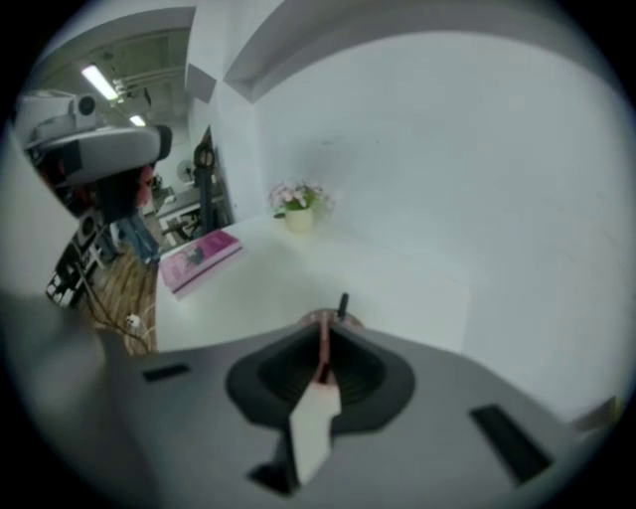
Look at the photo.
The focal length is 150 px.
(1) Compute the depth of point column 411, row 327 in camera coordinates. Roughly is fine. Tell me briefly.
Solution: Somewhere near 23 centimetres.
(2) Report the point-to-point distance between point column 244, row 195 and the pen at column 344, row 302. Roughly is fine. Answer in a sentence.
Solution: They're about 90 centimetres apart.
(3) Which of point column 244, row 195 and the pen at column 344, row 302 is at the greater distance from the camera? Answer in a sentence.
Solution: It's point column 244, row 195.
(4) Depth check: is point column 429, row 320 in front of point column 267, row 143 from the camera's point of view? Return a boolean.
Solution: True
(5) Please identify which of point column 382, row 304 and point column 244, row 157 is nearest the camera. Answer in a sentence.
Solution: The closer one is point column 382, row 304.
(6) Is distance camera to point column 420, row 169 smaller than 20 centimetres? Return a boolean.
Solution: False
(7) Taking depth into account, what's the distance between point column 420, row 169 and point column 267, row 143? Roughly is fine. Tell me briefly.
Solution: About 71 centimetres apart.
